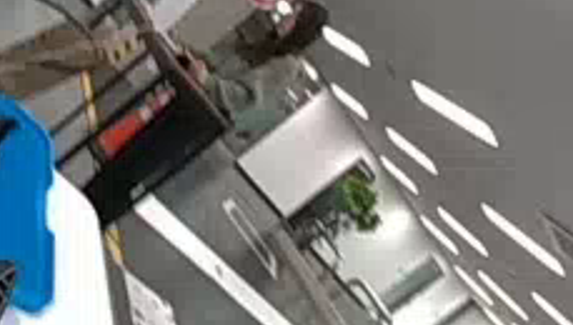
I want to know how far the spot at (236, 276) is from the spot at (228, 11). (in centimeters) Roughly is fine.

260 centimeters or so.

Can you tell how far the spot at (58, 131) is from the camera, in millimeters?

Depth: 2946 millimeters.

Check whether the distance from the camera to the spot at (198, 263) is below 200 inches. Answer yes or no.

yes

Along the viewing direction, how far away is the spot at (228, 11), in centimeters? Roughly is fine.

Approximately 538 centimeters.

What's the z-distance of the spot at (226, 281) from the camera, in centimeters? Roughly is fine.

Estimated at 427 centimeters.

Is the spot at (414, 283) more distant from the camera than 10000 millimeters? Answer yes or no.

no

